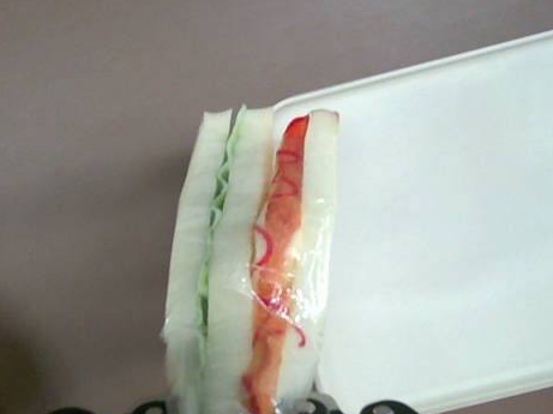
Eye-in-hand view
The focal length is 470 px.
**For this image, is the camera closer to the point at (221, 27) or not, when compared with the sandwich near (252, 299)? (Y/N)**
N

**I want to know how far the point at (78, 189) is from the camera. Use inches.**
13.4

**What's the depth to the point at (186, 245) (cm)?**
14.2

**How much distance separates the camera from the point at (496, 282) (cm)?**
34.9

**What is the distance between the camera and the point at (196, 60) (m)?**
0.316

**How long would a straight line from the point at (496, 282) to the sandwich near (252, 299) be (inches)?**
11.2

